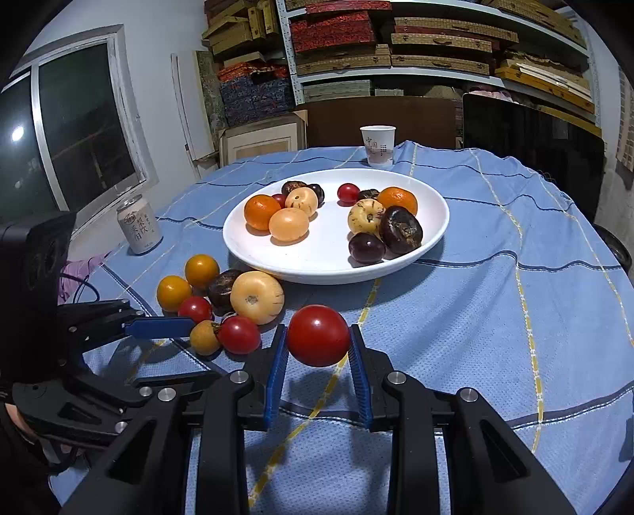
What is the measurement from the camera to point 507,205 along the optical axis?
0.284 metres

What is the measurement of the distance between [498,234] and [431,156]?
354 mm

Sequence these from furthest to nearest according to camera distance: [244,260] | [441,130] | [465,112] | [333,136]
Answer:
[333,136] > [441,130] > [465,112] > [244,260]

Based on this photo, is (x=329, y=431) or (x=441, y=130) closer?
(x=329, y=431)

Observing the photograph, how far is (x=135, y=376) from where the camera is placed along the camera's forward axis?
158 mm

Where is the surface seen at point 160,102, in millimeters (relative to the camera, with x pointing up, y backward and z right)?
(998, -962, -942)

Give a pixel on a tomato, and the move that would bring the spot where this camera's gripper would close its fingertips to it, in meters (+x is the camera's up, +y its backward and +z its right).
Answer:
(319, 335), offset (0.008, 0.026, -0.001)

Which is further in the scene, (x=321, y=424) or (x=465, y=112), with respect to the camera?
(x=465, y=112)

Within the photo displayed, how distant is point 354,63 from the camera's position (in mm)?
929

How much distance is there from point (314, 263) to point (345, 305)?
0.056m

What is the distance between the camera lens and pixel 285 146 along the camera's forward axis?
4.227 ft

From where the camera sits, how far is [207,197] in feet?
1.527

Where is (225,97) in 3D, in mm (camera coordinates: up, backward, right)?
(1232, -1326, -668)

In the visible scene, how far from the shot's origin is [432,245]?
184 millimetres

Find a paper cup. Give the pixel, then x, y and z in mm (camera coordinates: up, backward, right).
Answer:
[378,145], at (248, -428, 118)

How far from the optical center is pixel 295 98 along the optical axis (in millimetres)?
1187

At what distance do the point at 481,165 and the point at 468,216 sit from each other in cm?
27.3

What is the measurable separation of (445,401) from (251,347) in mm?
134

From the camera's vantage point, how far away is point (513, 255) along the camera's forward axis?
18.6 centimetres

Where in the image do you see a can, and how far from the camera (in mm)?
[138,229], 311 mm

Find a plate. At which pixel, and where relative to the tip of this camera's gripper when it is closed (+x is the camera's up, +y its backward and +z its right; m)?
(432,237), offset (0.066, -0.074, 0.101)
